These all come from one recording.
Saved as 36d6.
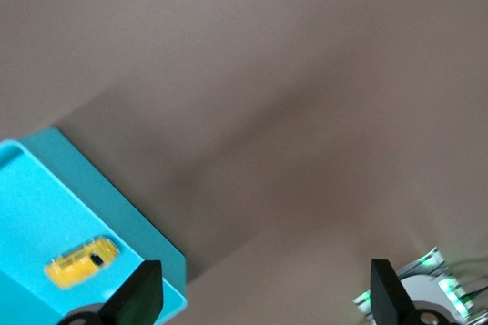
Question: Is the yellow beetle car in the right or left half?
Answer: left

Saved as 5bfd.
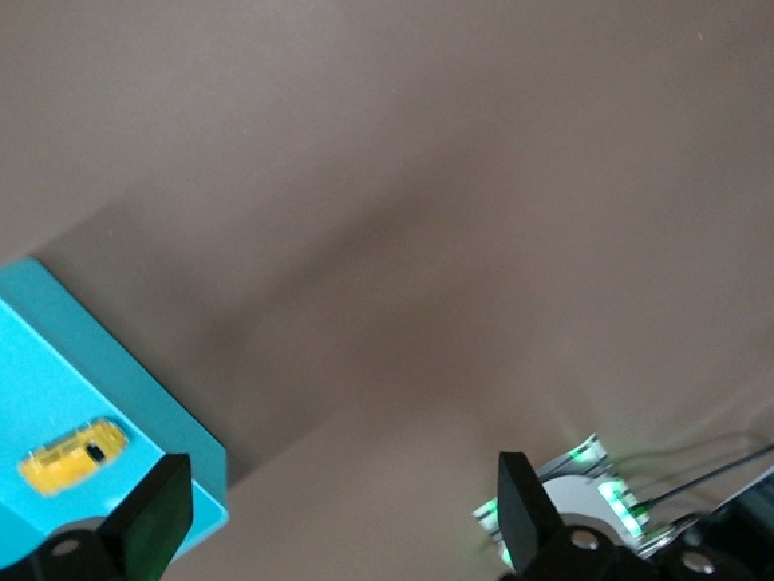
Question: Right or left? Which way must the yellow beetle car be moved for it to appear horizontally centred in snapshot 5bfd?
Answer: right

